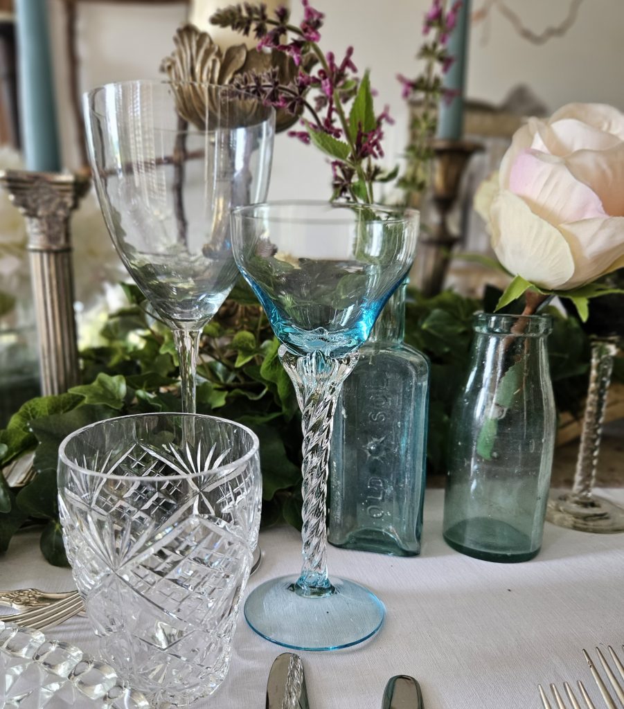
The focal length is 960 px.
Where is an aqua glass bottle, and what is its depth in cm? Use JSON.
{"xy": [381, 444], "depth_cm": 41.4}
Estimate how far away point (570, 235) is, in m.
0.391
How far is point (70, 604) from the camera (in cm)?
36.4
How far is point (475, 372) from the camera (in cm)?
42.1
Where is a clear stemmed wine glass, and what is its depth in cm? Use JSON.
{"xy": [318, 354], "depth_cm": 36.1}
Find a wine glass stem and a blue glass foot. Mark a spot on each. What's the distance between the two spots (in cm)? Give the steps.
Wine glass stem: pixel (316, 451), depth: about 37.7 cm
Blue glass foot: pixel (314, 615), depth: about 37.2 cm
Offset across the image: about 6.3 cm
Depth offset = 37.7 - 37.2 = 0.5 cm
Total distance = sqrt(offset across the image^2 + depth offset^2) = sqrt(6.3^2 + 0.5^2) = 6.3 cm
